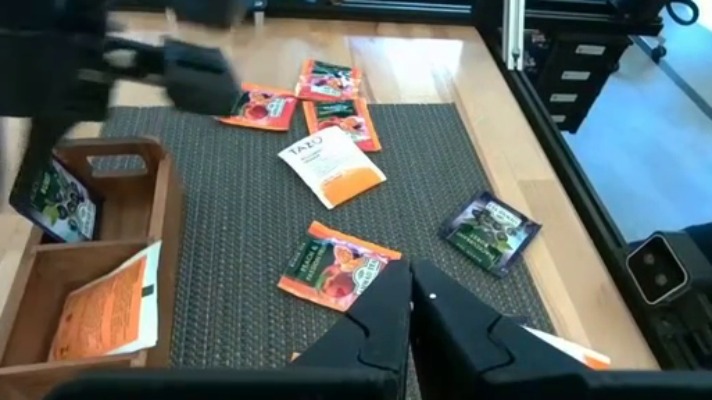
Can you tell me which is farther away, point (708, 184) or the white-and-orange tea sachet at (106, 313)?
point (708, 184)
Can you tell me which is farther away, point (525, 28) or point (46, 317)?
point (525, 28)
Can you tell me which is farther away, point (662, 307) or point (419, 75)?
point (419, 75)
